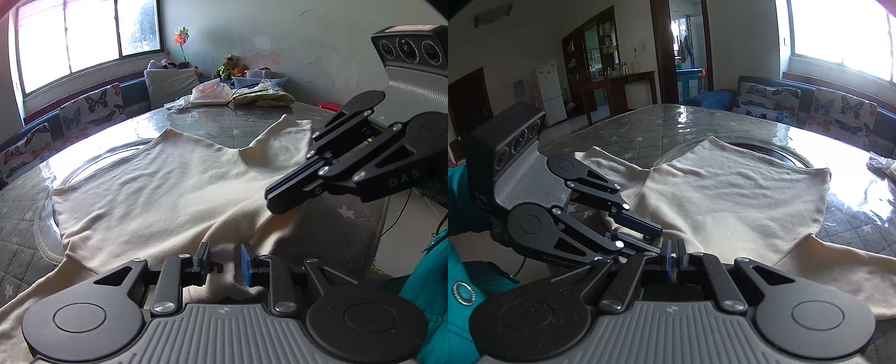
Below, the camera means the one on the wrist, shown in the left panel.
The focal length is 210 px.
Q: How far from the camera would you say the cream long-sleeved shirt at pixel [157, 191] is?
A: 27.1 centimeters
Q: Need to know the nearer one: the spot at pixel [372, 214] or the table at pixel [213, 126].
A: the spot at pixel [372, 214]
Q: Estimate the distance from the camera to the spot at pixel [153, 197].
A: 26.1 centimeters
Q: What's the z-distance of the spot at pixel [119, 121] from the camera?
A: 160.4 centimeters
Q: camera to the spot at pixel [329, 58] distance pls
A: 126.7 centimeters
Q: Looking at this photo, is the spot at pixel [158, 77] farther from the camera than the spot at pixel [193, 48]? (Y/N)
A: N
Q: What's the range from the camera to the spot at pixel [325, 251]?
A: 17.9 centimeters
